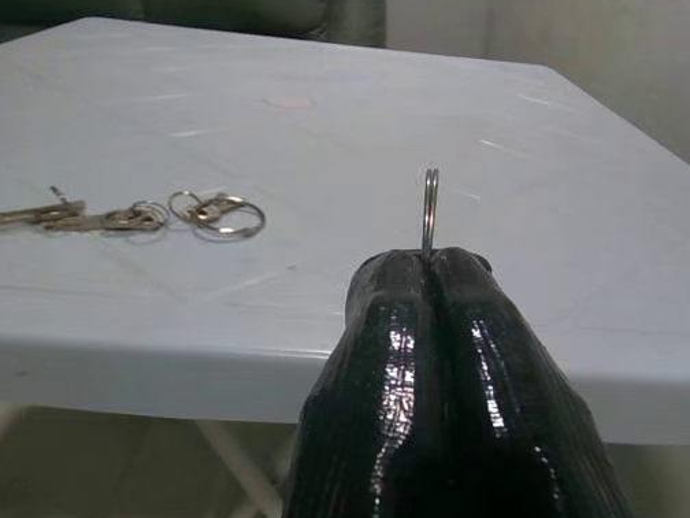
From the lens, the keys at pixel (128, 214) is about 319 millimeters away.
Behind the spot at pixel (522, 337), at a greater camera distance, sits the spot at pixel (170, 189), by 284 millimeters.
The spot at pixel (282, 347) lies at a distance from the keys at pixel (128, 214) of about 138 millimeters.
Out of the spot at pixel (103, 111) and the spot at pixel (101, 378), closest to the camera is the spot at pixel (101, 378).
